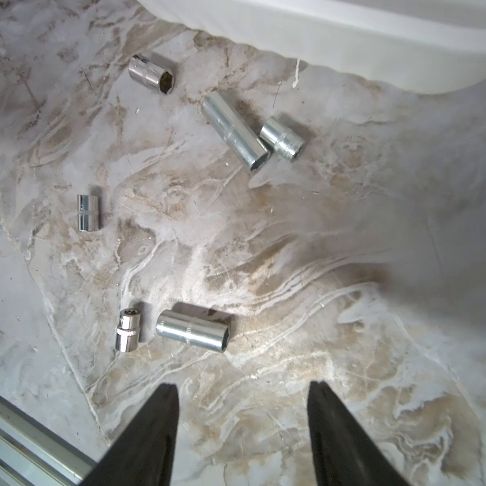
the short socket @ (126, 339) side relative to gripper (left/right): Left.
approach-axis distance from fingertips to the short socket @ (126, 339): 8.1 centimetres.
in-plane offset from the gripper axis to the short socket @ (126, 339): Left 8.4 centimetres and down 5.7 centimetres.
